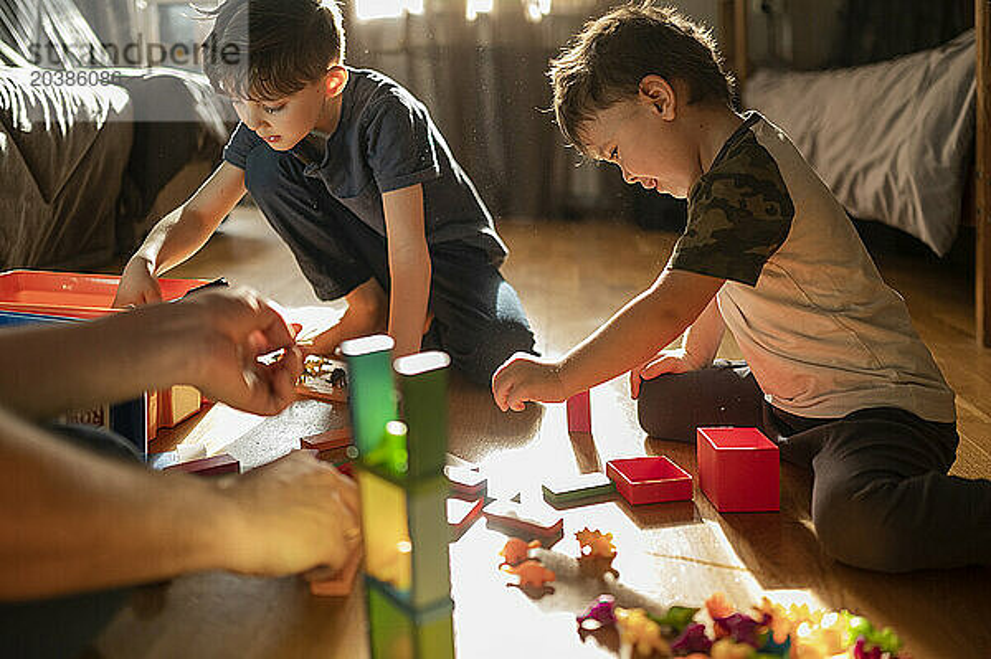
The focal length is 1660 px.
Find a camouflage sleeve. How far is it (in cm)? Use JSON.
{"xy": [735, 217], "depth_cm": 180.3}
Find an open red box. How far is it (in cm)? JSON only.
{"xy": [649, 479], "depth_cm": 188.6}
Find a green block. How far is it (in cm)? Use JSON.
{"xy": [407, 535], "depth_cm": 134.0}
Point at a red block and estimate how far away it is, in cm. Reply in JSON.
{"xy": [739, 469], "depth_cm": 183.1}
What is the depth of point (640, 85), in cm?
189.7
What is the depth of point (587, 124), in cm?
193.9
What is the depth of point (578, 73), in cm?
193.1
